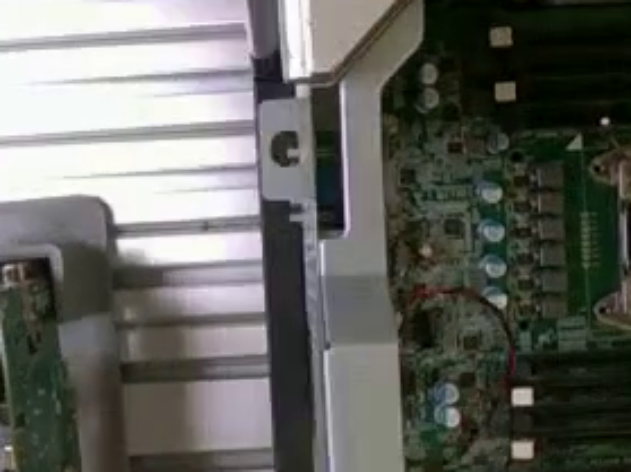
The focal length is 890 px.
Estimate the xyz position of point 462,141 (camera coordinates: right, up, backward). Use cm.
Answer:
(5.7, 3.7, -35.4)

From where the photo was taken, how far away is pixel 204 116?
1.218 feet

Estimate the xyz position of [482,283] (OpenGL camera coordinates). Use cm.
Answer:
(6.5, -1.9, -35.4)

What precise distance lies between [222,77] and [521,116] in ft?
0.397

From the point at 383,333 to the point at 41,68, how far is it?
23.0cm

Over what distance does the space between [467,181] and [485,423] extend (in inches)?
3.77

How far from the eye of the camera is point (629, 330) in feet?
1.163

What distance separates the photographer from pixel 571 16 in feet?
1.163

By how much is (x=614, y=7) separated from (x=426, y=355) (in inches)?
6.03

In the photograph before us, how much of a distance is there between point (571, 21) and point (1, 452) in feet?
0.943

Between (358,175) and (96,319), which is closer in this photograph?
(358,175)

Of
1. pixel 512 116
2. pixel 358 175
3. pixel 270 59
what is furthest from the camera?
pixel 512 116

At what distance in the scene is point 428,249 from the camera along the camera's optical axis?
347mm

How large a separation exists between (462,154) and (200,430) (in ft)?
0.511

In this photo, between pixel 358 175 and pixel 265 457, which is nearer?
pixel 358 175

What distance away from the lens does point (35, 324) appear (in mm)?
307

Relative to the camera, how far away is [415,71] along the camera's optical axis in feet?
1.160

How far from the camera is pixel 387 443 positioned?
0.661 feet

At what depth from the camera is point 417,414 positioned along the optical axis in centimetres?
35.3

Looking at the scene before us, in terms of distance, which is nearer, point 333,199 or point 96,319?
point 333,199

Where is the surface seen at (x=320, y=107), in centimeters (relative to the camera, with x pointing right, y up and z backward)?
(0.1, 3.1, -21.9)

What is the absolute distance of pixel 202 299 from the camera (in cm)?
37.0

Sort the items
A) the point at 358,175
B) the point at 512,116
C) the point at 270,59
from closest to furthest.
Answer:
the point at 358,175
the point at 270,59
the point at 512,116
